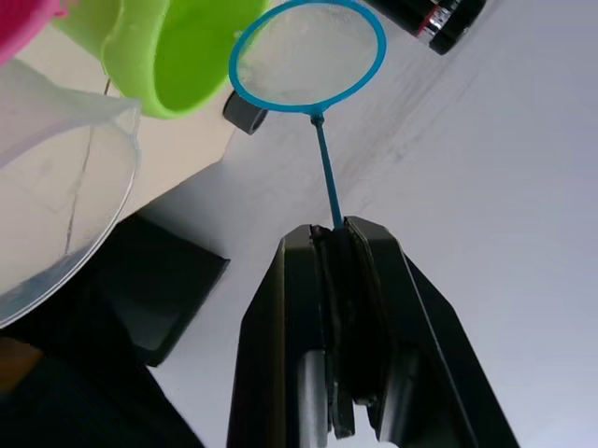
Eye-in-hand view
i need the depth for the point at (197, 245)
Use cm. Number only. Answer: 86.6
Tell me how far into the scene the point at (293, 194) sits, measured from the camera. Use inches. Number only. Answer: 29.8
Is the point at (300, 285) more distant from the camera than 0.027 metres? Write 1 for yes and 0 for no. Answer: 1
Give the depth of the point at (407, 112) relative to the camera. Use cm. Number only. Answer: 62.4
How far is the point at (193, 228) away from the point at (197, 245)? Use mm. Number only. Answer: 42
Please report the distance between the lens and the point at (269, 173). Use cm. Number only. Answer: 75.2
